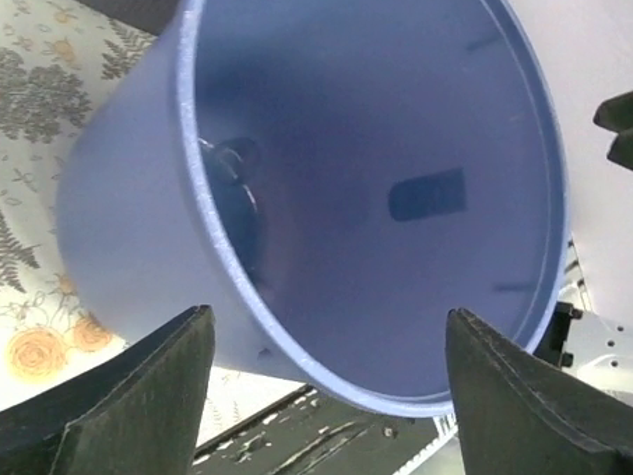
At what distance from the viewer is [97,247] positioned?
1.078ft

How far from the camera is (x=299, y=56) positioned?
415 millimetres

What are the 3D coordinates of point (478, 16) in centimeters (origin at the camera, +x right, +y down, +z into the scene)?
(9.4, -12.8, 34.3)

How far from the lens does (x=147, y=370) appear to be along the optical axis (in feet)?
0.331

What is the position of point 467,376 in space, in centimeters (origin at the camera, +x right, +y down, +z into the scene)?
(3.2, 2.9, 12.5)

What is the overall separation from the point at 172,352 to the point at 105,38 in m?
0.432

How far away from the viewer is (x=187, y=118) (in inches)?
7.96

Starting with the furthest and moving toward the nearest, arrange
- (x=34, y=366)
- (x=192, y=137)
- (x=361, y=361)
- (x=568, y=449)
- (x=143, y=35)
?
(x=143, y=35) > (x=34, y=366) > (x=361, y=361) > (x=192, y=137) > (x=568, y=449)

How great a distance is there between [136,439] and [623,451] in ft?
0.226

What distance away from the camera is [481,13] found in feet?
1.119

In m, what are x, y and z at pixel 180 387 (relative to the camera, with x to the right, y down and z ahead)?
(-0.027, 0.030, 0.119)

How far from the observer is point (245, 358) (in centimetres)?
25.0

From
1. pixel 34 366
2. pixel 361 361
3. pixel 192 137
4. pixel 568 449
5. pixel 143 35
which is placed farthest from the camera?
pixel 143 35

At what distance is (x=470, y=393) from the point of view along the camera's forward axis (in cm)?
12.3

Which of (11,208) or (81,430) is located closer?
(81,430)

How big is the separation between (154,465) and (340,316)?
1.088 feet

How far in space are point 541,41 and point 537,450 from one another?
0.829m

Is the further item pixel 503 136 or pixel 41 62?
pixel 41 62

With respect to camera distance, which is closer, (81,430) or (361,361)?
(81,430)

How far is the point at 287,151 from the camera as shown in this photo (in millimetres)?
509

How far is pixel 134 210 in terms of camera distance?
259 millimetres

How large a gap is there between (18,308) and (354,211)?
0.249 metres

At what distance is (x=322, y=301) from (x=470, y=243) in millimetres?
134
